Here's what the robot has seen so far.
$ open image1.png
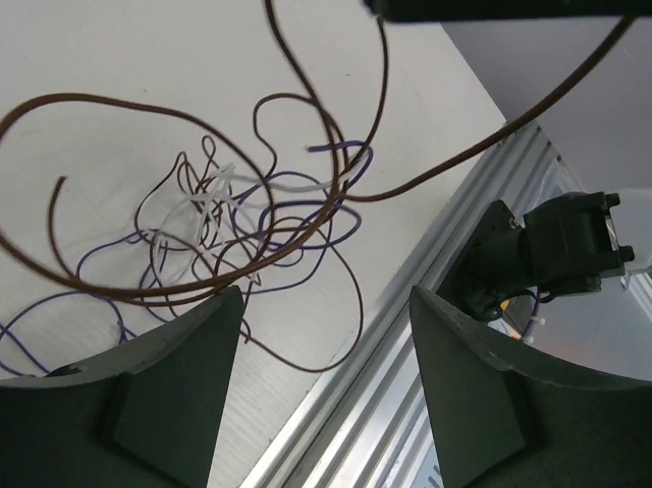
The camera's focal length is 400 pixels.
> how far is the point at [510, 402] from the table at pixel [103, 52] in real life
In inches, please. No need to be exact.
14 inches
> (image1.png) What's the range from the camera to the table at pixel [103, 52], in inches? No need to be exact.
12 inches
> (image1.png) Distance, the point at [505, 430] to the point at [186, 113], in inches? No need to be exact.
13 inches
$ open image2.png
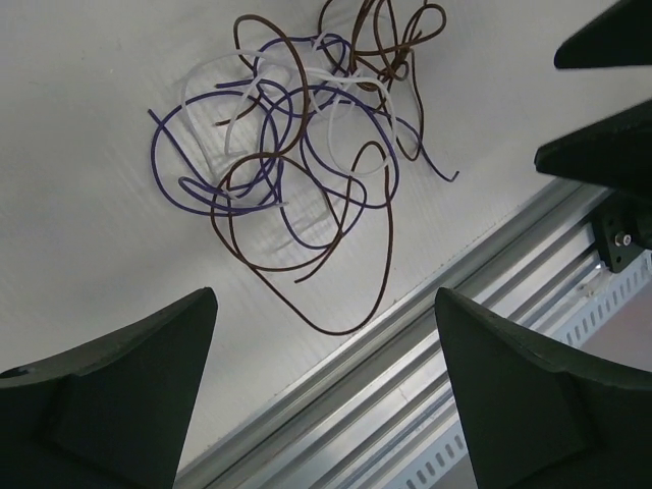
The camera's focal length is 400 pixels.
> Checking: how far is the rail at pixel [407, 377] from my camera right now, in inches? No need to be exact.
12 inches
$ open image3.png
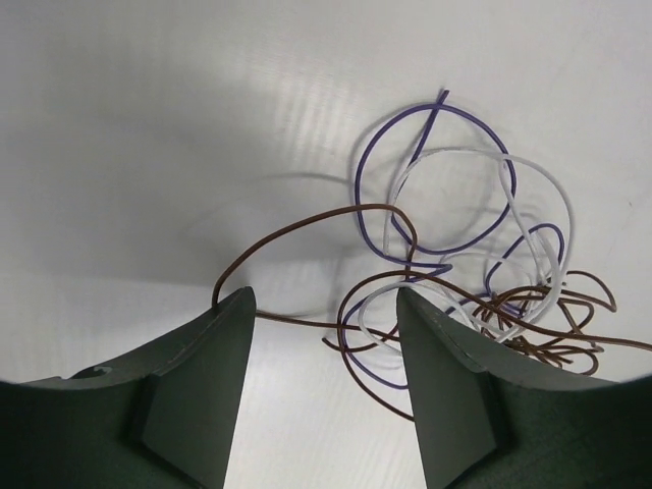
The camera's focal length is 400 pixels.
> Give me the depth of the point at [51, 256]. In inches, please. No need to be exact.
5 inches
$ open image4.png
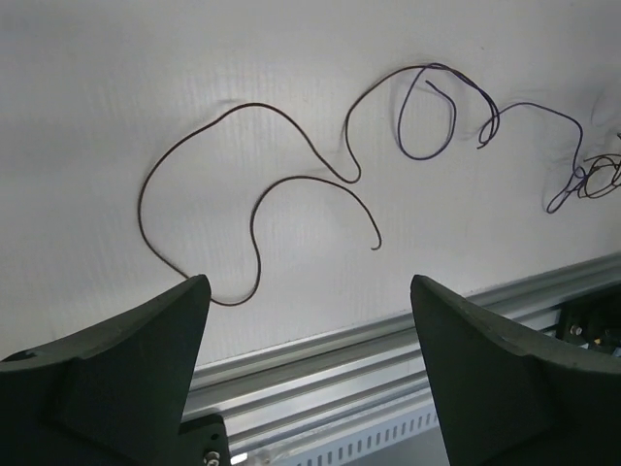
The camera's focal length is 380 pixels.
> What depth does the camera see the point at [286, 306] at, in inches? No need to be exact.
12 inches
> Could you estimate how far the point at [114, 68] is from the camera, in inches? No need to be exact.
8 inches
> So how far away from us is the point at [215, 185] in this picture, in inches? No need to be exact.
10 inches
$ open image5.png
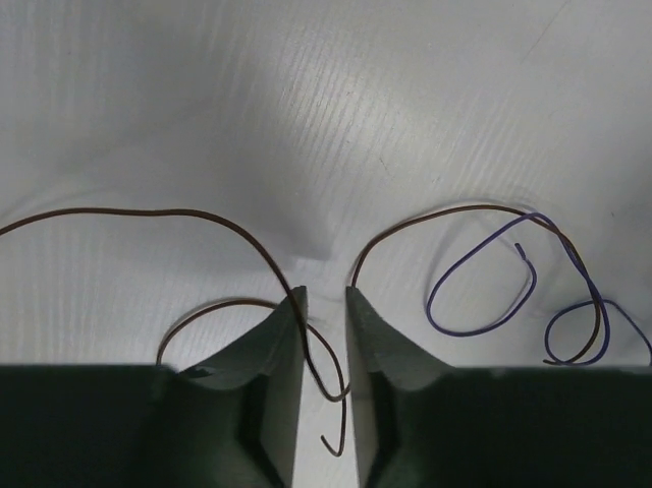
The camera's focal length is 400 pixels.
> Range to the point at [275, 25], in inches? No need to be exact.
5 inches
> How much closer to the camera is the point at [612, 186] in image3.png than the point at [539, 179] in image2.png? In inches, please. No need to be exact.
4 inches
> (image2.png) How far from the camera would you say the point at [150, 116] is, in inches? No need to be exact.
8 inches
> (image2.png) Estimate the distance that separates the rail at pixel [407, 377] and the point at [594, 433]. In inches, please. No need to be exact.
10 inches
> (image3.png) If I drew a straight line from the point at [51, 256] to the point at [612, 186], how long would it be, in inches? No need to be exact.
10 inches
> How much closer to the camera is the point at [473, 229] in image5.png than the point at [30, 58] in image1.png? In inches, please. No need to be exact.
4 inches
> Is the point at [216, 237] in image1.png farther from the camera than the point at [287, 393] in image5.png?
Yes
